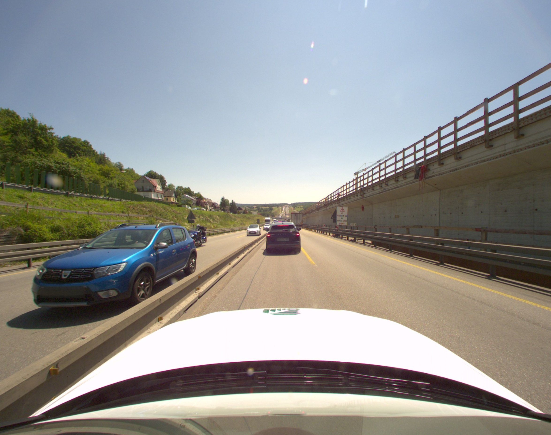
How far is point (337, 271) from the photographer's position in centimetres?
696

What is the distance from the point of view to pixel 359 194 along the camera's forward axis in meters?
24.5

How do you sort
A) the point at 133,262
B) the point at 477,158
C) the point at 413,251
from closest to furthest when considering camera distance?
1. the point at 133,262
2. the point at 477,158
3. the point at 413,251

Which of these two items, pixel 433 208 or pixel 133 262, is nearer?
pixel 133 262

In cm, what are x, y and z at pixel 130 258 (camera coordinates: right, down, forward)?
(-300, 85, 472)

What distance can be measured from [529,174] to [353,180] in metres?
17.8

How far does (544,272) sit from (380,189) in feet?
50.1

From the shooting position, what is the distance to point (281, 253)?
11.6 meters

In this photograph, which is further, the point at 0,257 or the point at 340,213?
the point at 340,213

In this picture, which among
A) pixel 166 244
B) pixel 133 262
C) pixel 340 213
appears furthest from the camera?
pixel 340 213

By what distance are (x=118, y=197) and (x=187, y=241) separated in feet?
98.4

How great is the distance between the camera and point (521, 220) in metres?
8.77

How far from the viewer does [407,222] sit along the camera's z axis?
16871 millimetres

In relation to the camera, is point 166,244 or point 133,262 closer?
point 133,262

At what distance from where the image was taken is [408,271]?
6.88 metres

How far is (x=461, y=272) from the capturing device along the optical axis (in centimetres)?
657

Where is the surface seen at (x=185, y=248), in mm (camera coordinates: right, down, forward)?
(-2598, 899, 6569)

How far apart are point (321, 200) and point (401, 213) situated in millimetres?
31277

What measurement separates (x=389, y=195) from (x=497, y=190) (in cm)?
878

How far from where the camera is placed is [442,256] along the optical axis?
829 cm

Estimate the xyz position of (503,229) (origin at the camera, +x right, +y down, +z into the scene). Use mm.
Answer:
(7943, 419, 7840)

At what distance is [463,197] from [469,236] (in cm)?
200

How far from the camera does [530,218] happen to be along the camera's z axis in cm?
844
